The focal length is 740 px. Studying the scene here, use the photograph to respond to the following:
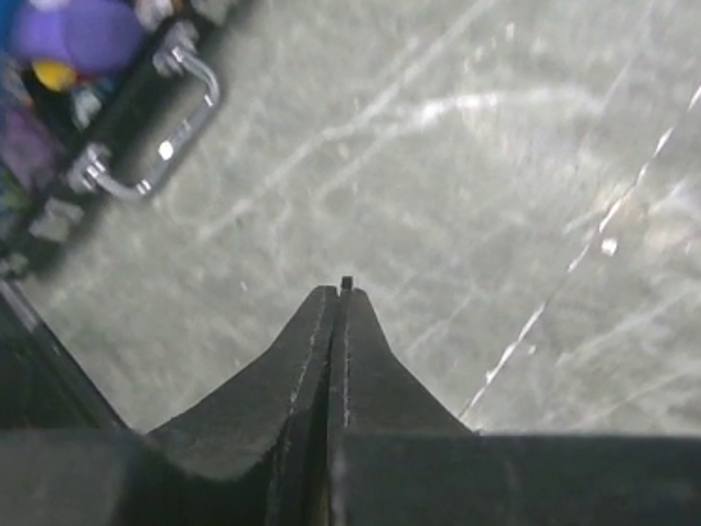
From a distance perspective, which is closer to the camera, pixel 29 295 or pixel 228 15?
pixel 228 15

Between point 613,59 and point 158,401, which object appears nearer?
point 613,59

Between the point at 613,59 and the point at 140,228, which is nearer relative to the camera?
the point at 613,59

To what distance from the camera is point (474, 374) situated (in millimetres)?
367

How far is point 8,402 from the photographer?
0.480 meters

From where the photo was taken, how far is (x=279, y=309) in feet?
1.400

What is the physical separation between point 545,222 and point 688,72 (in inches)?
3.83

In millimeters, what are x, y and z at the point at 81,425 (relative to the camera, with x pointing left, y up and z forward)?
(168, -101, 471)

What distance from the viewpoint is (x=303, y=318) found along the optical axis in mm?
127

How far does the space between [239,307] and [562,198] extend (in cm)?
19.6

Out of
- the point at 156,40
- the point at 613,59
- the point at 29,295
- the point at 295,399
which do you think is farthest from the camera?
the point at 29,295

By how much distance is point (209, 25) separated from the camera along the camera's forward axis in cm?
46.8

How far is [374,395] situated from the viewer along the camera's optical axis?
0.091 m

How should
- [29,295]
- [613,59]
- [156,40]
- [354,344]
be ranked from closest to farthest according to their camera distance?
[354,344], [613,59], [156,40], [29,295]

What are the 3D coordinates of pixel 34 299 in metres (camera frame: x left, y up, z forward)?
(0.221, -0.025, 0.523)

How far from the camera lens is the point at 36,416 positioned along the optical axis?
0.489m

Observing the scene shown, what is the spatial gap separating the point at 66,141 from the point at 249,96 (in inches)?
5.06

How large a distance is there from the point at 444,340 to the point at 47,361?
0.281 m

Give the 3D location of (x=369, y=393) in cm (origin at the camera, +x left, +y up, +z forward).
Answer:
(-0.2, -1.6, 9.2)

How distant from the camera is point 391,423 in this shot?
0.269 ft

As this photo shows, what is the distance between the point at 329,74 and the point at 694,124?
0.671ft

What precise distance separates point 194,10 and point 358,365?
39.9cm

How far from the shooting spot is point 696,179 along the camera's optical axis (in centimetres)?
33.2
